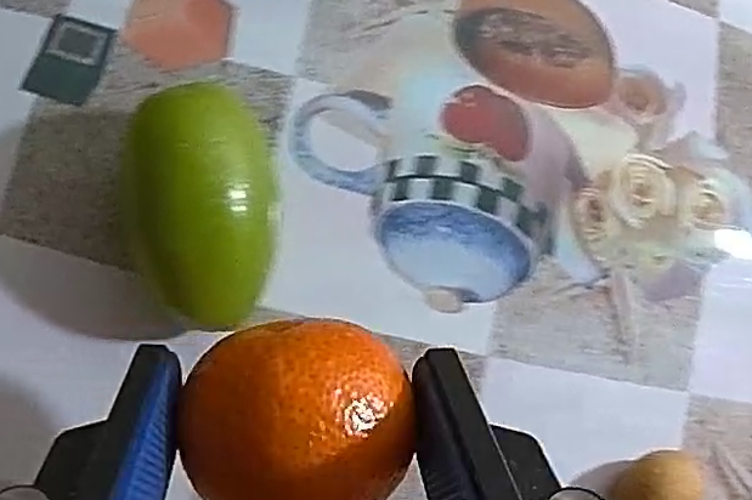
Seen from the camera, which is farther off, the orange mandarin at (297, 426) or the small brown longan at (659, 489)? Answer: the small brown longan
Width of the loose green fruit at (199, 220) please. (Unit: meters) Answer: 0.034 m
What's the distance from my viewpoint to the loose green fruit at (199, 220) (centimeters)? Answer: 15.5 cm
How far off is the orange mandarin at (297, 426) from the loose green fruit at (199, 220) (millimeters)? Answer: 65 mm
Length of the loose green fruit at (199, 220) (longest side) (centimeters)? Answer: 5.5 cm
